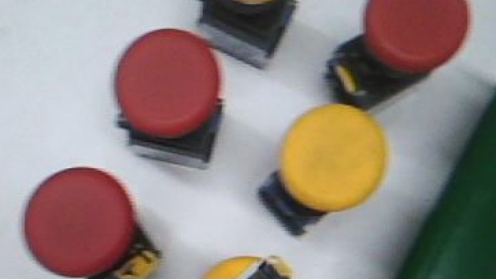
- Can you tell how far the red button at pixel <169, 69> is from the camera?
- around 233 mm
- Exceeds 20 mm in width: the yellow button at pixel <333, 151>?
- yes
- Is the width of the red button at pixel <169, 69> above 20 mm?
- yes
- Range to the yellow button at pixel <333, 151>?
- around 232 mm
